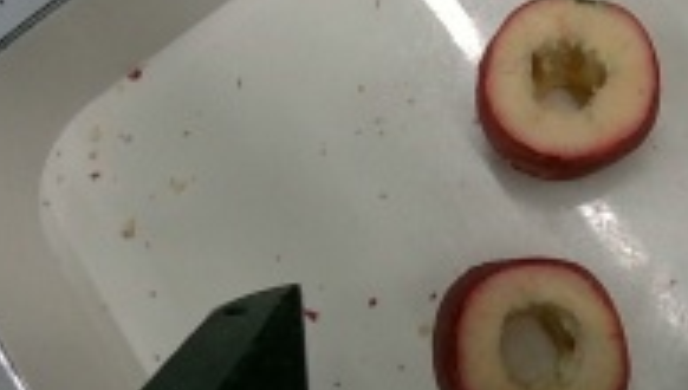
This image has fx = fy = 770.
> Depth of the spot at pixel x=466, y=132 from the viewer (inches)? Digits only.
5.5
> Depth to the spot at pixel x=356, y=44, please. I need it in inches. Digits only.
5.9
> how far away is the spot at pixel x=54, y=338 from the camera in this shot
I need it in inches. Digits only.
5.7
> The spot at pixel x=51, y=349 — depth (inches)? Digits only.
5.6
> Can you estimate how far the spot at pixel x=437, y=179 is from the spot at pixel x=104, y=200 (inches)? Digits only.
2.5
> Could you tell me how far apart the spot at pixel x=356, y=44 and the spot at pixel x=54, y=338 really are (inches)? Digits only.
3.0
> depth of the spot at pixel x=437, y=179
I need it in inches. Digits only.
5.4
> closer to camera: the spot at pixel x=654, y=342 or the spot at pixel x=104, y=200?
spot at pixel x=654, y=342
